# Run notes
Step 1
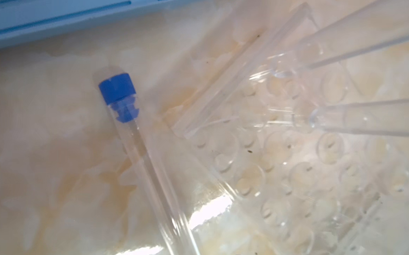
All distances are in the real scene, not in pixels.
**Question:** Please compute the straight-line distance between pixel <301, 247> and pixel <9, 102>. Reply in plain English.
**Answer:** Best guess: 180 millimetres.

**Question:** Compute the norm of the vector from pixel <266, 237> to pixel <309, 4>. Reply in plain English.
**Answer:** My estimate is 133 millimetres.

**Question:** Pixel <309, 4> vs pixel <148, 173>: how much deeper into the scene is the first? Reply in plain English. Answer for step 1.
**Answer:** Pixel <309, 4> is farther by 22 millimetres.

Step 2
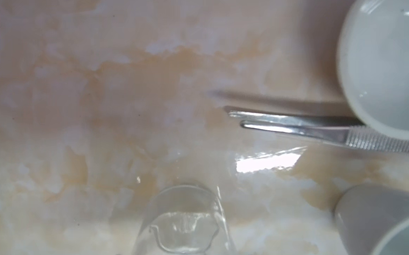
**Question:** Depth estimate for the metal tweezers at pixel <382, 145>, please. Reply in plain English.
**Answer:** 120 millimetres.

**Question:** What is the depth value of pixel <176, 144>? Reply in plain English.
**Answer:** I'd estimate 118 millimetres.

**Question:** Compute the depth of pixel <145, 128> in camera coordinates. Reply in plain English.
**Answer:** Approximately 116 millimetres.

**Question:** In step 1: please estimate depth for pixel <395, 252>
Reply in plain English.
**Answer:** It's about 171 millimetres away.

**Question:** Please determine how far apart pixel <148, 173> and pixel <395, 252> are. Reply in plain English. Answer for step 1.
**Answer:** Looks like 177 millimetres.

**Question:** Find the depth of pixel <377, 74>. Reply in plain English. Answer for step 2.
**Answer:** About 112 millimetres.

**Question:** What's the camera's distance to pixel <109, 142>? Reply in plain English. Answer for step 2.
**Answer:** 116 millimetres or so.

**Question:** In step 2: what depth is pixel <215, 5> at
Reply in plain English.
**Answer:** About 106 millimetres.

